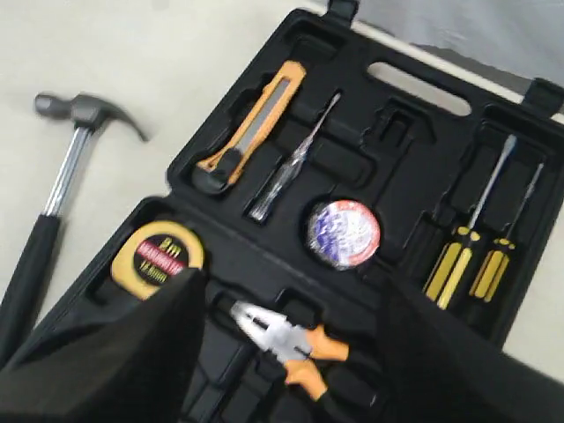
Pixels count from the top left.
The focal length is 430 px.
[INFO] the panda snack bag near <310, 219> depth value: No panda snack bag visible.
